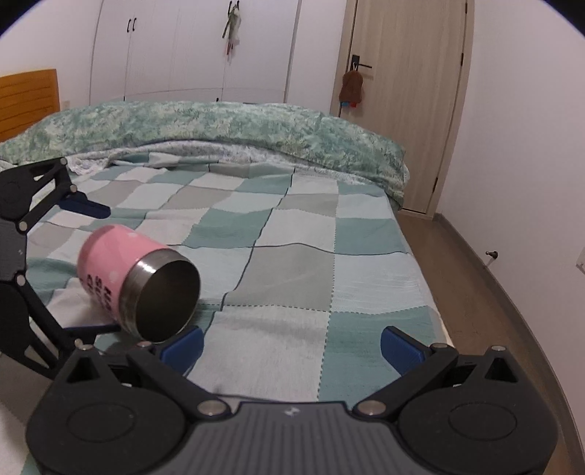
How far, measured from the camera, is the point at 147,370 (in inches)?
2.72

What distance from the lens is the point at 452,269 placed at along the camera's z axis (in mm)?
1363

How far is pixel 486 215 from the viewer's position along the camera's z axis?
128.6 cm

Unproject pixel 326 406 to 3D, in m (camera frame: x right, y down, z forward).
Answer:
(0.008, 0.034, 0.058)

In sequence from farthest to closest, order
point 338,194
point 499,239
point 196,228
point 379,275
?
point 499,239
point 338,194
point 196,228
point 379,275

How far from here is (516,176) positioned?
0.997 m

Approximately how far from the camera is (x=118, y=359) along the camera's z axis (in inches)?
3.04

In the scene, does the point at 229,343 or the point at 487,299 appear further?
the point at 487,299

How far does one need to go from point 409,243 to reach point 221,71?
167.5cm

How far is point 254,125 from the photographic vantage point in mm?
622

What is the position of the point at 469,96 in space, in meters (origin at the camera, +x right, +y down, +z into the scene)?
(1.221, -1.159, 1.309)

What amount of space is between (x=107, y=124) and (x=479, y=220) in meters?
1.911

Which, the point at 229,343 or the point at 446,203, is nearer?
the point at 229,343

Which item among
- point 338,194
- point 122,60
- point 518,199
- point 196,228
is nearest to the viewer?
point 196,228

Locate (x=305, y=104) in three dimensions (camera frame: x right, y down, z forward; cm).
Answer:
(8.5, -104.1, 155.6)

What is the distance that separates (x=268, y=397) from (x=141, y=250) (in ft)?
0.479

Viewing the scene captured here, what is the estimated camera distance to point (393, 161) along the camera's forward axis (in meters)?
0.714

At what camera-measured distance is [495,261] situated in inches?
46.56

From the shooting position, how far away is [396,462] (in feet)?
0.128

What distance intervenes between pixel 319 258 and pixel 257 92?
1.680m

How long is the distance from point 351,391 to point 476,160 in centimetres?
180.1

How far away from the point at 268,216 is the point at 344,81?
154.2 cm

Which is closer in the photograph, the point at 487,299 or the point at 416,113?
the point at 487,299
